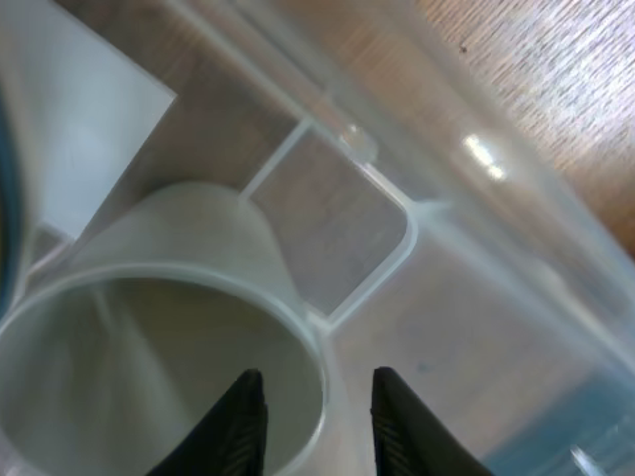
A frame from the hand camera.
I need to know which of point (156, 56) and point (517, 232) is farther from the camera. Tell me briefly.
point (517, 232)
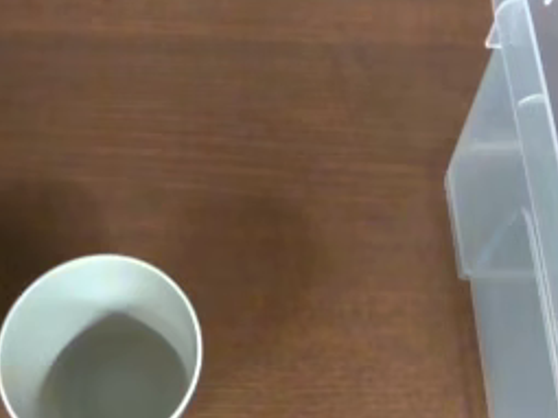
I need to know which of point (289, 379) and point (381, 121) is farther from the camera. Tell me briefly.
point (381, 121)
